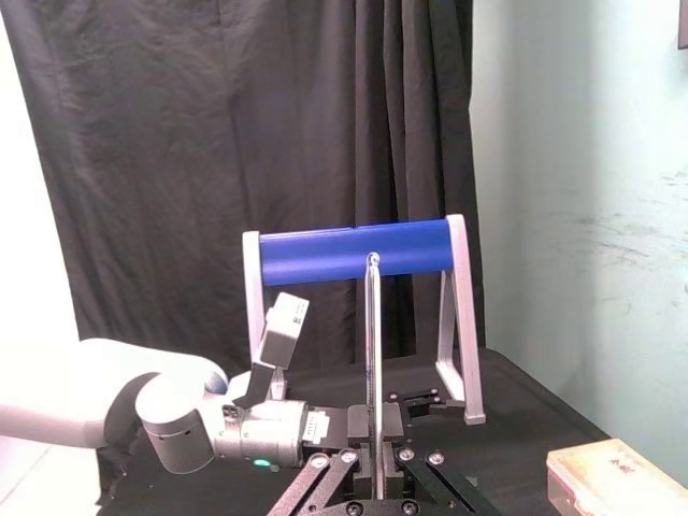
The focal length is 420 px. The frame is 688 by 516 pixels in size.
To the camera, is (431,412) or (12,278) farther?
(12,278)

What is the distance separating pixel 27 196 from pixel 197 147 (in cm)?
58.8

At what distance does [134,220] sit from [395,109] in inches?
35.54

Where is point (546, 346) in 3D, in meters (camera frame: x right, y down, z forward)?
(0.519, 0.214, 1.102)

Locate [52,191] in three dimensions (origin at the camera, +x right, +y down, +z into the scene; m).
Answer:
(-0.953, -0.235, 1.350)

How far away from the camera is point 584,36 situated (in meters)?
0.834

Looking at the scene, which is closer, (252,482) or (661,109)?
(252,482)

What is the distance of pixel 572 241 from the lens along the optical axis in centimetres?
95.3

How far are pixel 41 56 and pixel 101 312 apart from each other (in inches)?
32.69

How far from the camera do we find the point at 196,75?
48.04 inches

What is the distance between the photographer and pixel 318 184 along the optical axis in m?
1.211

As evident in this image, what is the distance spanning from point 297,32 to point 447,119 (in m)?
0.561

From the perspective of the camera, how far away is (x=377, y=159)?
3.486ft

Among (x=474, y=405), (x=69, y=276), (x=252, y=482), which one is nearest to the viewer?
(x=252, y=482)

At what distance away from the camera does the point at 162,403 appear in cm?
36.9

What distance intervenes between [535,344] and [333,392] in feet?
2.339

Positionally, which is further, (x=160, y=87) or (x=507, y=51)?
(x=160, y=87)

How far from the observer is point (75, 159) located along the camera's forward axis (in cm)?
135.7

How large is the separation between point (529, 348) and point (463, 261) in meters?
0.749

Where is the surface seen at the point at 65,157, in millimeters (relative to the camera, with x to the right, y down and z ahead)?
(-918, -348, 1359)

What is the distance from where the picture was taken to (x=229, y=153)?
4.099 ft

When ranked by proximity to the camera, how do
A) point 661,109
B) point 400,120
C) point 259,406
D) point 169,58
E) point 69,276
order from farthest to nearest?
1. point 69,276
2. point 169,58
3. point 400,120
4. point 661,109
5. point 259,406

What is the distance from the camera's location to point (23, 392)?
1.275ft
